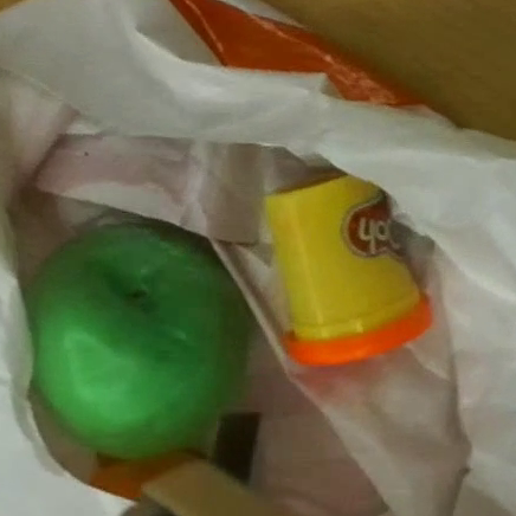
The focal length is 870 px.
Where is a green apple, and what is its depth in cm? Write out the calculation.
Pixel: (135, 336)
Edge pixels: (131, 215), (151, 465)
Apparent size = √((151 - 131)² + (465 - 215)²) = 251 px
Actual size ≈ 8.7 cm
Depth = focal length · actual size / apparent size = 870 · 8.7 / 251 = 30.2 cm
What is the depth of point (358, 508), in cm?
36.2
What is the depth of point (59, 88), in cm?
26.5
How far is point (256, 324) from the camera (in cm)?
32.0
